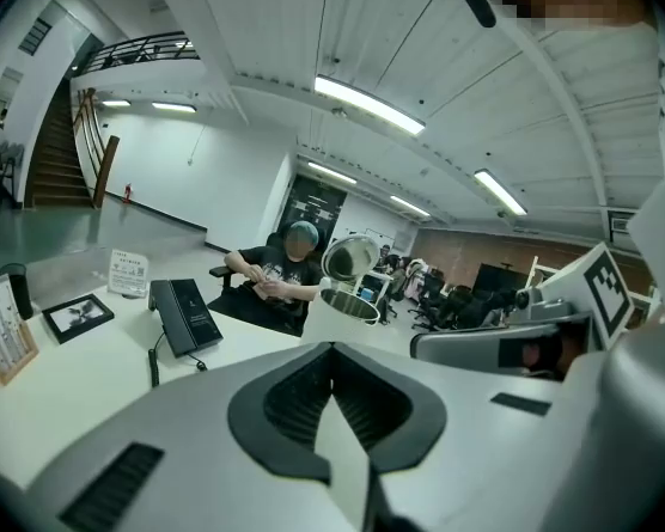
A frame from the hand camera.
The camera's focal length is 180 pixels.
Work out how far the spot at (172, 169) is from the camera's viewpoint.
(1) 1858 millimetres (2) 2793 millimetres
2
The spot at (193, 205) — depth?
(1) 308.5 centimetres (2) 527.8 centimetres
1
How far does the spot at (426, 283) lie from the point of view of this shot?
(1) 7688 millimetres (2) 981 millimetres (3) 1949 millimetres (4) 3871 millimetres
4
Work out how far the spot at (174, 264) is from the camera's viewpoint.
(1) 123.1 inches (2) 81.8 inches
2
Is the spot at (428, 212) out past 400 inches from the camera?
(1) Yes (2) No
2
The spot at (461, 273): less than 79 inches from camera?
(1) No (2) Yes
1
